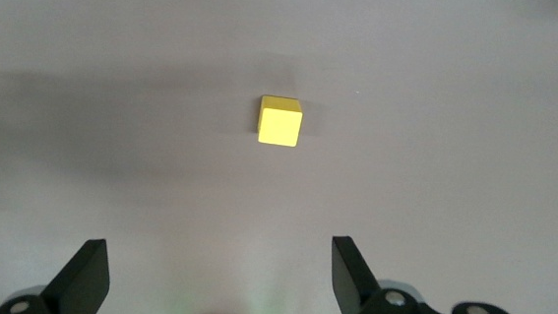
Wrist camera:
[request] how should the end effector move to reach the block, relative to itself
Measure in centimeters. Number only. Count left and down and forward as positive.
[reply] -5.8, -0.3, 32.5
